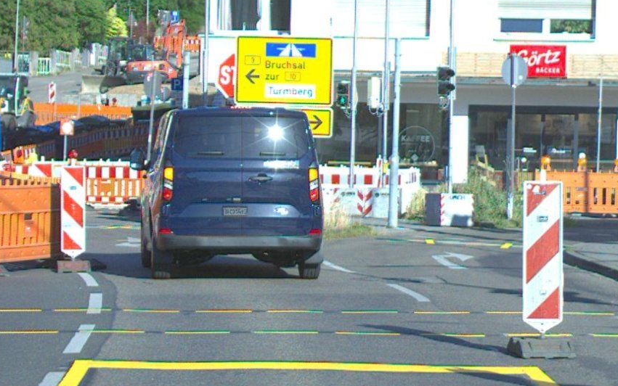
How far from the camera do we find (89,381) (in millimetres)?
15984

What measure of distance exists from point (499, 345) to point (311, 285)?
307 inches

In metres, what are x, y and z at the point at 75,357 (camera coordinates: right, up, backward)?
(-1.66, -1.17, -17.81)

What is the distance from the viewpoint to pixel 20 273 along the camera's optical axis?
1146 inches

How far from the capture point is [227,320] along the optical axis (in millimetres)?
22046

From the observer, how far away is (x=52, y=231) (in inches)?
1193

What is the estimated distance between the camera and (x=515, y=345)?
19.3 m

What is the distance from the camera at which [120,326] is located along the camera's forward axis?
68.8ft

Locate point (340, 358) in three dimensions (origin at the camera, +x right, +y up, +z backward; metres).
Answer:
(0.23, -1.18, -17.78)

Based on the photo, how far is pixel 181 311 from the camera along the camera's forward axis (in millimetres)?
23001

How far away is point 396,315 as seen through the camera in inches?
886

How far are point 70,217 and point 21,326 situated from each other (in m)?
10.0

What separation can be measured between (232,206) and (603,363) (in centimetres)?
1056

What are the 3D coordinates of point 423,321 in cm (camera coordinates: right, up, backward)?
(101, -113, -2192)

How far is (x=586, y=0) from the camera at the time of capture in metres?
62.7
